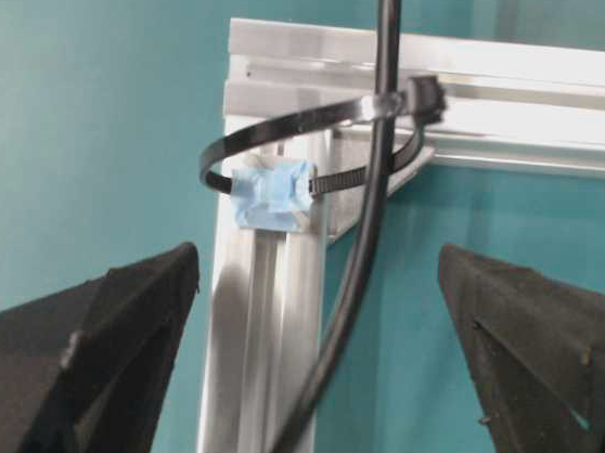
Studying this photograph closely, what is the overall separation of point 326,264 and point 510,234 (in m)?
0.056

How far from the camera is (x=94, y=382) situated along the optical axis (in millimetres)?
88

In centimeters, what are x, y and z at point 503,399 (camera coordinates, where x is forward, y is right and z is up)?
(12.2, 3.5, -3.0)

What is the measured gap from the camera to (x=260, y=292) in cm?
17.8

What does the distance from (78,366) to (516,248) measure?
0.513 feet

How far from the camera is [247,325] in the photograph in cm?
17.4

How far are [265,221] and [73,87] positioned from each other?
80 millimetres

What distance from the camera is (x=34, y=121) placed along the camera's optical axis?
0.678ft

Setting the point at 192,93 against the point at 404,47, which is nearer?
the point at 404,47

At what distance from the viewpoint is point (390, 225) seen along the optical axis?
20.8cm

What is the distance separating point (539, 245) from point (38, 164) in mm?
149

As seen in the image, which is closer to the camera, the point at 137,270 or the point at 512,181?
the point at 137,270

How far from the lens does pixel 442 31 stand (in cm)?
21.8

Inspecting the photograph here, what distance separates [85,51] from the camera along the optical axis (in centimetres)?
21.1

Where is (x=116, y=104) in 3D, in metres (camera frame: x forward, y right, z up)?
(0.209, -0.055, 0.036)

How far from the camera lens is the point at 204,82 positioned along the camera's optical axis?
0.211 m

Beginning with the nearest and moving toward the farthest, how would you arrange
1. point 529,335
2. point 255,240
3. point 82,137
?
point 529,335, point 255,240, point 82,137

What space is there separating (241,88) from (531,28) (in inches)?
3.87

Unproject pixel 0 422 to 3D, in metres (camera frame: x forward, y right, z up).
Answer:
(0.068, -0.030, -0.019)

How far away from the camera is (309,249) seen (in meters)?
0.176

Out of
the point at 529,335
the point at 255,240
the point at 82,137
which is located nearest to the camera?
the point at 529,335

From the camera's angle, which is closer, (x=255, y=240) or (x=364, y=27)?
(x=255, y=240)
